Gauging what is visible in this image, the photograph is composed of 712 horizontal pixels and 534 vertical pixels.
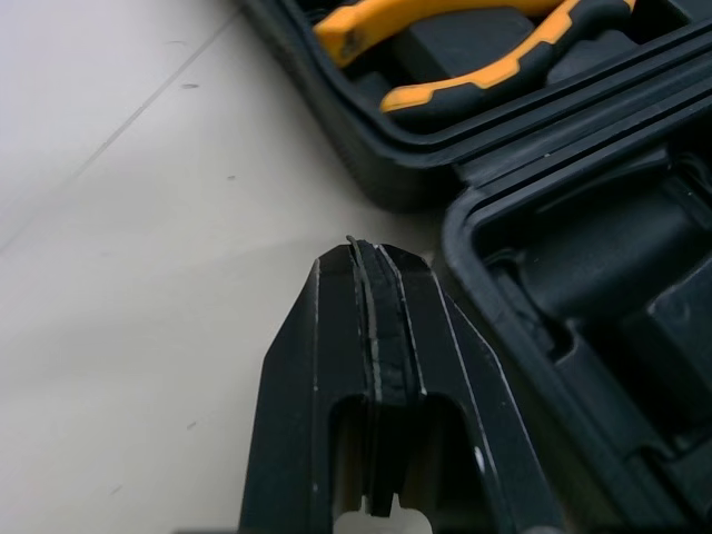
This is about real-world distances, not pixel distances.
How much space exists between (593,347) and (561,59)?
0.086 m

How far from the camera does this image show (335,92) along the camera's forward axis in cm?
11.7

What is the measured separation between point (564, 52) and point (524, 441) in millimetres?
123

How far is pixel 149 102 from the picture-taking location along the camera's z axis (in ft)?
0.499

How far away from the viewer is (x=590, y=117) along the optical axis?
11.5 centimetres

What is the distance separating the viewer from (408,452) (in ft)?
0.194

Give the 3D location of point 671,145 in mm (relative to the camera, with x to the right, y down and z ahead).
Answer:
(89, -34, 121)

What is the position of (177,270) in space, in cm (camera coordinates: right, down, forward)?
(-5.1, 0.2, 12.4)

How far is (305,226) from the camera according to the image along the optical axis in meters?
0.125

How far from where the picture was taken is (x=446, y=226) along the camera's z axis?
3.95 inches

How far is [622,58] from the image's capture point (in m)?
0.123

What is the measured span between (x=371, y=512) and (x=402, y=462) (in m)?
0.012

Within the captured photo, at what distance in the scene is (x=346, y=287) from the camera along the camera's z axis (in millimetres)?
69

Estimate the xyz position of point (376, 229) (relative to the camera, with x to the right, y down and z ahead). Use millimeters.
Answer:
(6, -10, 120)

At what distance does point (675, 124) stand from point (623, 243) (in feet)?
0.117

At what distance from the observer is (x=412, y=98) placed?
0.112 meters

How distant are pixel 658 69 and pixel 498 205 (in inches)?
2.72

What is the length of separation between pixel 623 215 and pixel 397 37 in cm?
8.7
